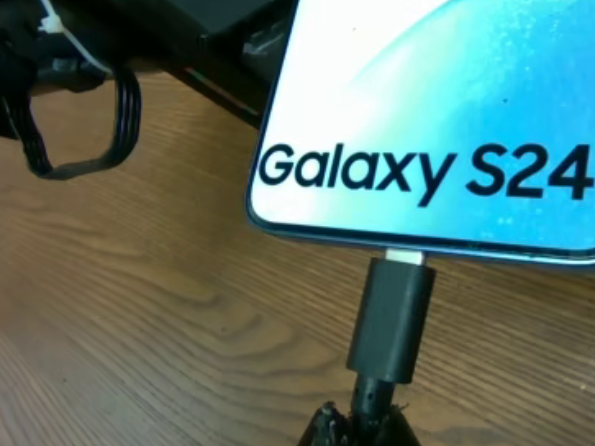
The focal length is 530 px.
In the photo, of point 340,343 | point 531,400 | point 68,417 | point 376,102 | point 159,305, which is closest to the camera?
point 376,102

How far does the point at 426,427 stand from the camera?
209mm

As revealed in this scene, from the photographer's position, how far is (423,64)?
9.5cm

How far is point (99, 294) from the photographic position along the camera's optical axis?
0.414 meters

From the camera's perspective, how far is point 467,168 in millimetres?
85

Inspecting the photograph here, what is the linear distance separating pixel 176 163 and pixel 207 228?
70 mm

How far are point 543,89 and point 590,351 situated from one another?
13.1 cm

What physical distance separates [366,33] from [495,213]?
0.046 meters

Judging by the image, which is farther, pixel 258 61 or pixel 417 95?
pixel 258 61

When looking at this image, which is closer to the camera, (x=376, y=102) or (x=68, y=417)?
(x=376, y=102)

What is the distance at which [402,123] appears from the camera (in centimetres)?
9.4

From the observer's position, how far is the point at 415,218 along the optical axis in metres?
0.088

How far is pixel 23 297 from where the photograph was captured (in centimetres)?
50.0

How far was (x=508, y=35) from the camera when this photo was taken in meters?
0.087

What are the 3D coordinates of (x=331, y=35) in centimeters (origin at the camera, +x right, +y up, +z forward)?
(0.7, 3.8, 10.8)

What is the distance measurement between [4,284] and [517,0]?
55.5cm

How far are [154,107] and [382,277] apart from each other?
37.7cm

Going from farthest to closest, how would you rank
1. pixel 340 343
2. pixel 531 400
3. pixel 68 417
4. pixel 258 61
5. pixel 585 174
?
1. pixel 68 417
2. pixel 340 343
3. pixel 531 400
4. pixel 258 61
5. pixel 585 174

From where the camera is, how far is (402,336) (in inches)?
3.36

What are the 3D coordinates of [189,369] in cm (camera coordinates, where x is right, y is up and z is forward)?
(-6.2, -8.6, 32.0)

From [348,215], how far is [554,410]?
0.441 feet

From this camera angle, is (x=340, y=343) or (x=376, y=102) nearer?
(x=376, y=102)

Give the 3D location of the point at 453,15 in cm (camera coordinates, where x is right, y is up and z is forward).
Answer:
(2.8, 3.8, 9.4)
